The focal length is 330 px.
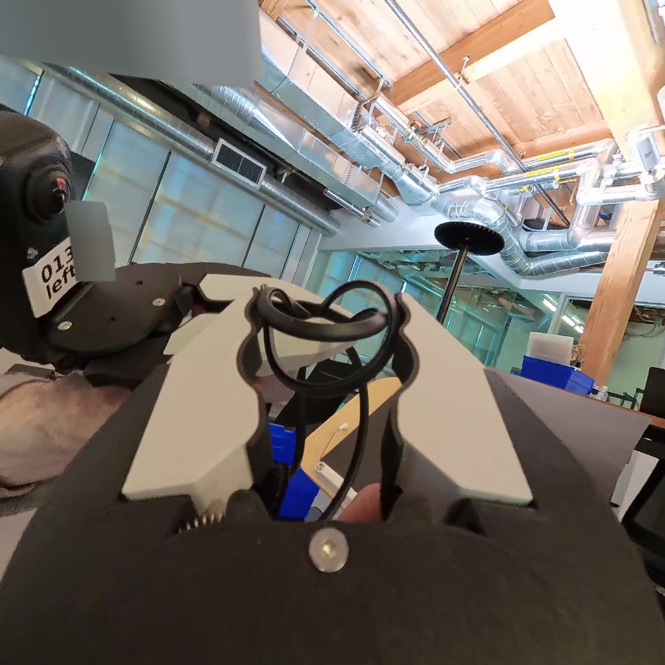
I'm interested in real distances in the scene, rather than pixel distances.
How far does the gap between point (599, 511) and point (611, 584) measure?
0.012 m

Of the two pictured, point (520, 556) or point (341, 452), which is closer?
point (520, 556)

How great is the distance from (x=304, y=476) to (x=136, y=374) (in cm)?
53.1

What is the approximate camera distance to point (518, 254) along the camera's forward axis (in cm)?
339.0

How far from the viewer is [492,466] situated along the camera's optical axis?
0.221 ft

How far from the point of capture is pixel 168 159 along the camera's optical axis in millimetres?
4567

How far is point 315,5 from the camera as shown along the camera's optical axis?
7.982ft

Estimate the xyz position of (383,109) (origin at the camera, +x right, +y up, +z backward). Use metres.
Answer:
(0.425, 1.901, -2.749)

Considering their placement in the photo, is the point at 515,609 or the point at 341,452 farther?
the point at 341,452

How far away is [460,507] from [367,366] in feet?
0.206

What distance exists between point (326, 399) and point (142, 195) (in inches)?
178.80

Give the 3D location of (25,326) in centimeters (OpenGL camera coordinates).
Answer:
(-14.5, 0.3, -15.1)

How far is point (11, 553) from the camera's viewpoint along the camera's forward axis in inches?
14.42

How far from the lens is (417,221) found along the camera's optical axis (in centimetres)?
399.3

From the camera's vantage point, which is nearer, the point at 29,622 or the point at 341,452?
the point at 29,622

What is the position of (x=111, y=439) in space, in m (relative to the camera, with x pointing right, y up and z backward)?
(-0.048, -0.023, -0.070)

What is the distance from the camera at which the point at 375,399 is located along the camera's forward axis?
1.837ft

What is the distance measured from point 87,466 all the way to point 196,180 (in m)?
5.670

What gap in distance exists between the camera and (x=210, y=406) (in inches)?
3.07

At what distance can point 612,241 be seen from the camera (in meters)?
2.344

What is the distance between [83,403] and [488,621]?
20.4 centimetres
